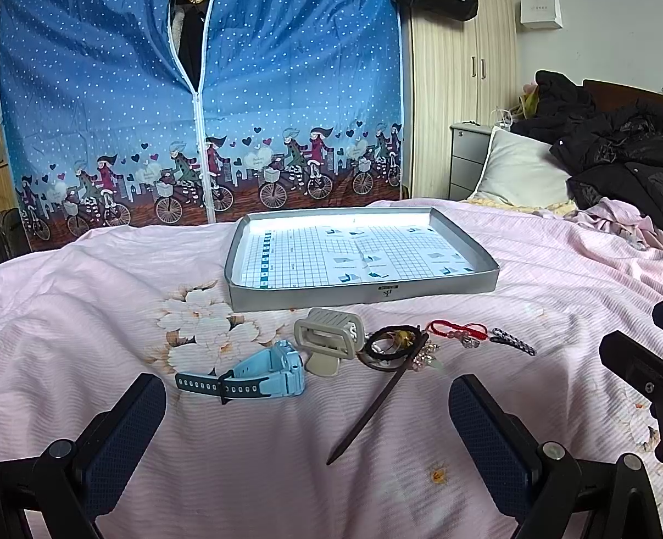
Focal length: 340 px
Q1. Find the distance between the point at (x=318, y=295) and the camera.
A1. 381 mm.

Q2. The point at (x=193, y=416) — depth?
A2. 234 mm.

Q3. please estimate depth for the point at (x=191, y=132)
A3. 961 mm.

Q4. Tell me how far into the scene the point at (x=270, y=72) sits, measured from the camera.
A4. 969 mm.

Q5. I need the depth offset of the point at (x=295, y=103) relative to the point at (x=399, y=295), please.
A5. 638 mm.

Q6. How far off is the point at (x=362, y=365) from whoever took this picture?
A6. 311 mm.

